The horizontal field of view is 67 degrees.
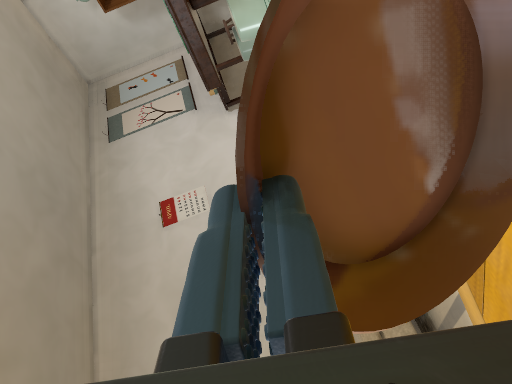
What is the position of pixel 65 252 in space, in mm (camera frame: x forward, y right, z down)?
(3510, -1721, 547)

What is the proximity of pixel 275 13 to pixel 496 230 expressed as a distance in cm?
14.3

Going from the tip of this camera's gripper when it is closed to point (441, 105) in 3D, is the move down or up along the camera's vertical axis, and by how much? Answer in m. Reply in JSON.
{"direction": "up", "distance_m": 0.039}

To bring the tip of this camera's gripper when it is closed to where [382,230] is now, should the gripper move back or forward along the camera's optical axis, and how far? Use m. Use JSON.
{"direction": "forward", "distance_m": 0.041}

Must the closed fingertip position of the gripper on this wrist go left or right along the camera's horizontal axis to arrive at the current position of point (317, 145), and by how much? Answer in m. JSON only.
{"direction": "right", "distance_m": 0.020}

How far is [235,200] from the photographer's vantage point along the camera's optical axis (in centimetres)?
10.8

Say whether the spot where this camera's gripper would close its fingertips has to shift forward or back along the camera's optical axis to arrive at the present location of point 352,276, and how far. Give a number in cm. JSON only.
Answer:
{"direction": "forward", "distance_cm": 3.4}

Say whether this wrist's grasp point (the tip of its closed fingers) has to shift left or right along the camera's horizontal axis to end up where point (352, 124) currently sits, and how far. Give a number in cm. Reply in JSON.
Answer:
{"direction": "right", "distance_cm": 3.3}

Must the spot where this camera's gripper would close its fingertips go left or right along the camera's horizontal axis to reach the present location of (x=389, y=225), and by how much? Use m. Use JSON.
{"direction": "right", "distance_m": 0.055}

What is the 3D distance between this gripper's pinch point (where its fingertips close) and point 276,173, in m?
0.013

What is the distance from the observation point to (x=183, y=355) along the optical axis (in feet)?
0.200

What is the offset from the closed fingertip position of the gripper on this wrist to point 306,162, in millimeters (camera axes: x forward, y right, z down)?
(12, 16, -14)

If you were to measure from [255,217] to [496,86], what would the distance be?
0.131m

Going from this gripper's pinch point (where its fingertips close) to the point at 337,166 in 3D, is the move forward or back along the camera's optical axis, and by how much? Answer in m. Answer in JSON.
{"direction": "forward", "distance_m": 0.019}

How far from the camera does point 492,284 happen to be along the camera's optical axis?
0.299 meters

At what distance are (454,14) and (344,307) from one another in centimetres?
11.8

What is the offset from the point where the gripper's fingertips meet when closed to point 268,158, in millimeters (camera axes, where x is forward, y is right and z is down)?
(4, 3, -15)

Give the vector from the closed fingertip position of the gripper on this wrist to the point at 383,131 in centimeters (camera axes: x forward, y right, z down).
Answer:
(2.6, 4.7, -2.7)

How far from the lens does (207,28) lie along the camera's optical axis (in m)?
5.360

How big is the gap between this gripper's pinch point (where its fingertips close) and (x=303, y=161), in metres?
0.024
